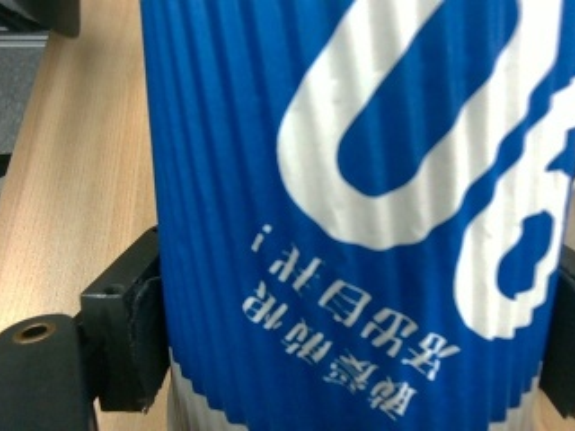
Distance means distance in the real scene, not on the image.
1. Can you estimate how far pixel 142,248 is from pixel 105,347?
Roughly 21 millimetres
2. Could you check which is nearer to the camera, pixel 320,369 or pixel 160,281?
Pixel 320,369
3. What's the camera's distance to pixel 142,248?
Roughly 81 millimetres
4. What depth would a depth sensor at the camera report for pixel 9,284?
Roughly 166 millimetres
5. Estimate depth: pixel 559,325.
Roughly 69 millimetres
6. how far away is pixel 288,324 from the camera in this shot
Roughly 52 millimetres
